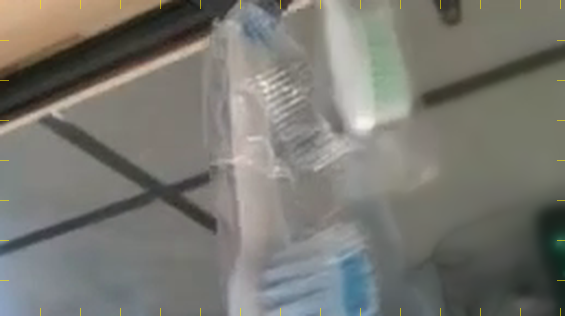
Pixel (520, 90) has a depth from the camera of 2.05 m.
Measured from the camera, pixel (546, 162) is 2.43 m away.
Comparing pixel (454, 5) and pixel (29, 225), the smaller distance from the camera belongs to pixel (454, 5).
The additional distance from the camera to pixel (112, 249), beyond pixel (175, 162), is 0.54 m.
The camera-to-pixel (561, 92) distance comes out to 2.06 m.
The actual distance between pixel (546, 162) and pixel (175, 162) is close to 1.27 m.
